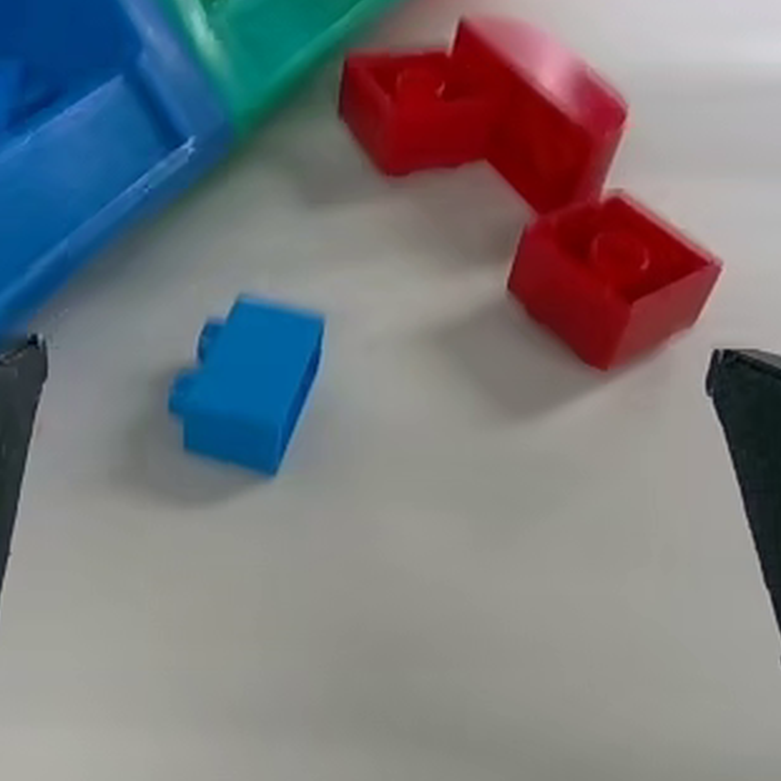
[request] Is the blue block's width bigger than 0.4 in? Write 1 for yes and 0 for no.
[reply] 1
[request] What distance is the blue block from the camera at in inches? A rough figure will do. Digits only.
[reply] 7
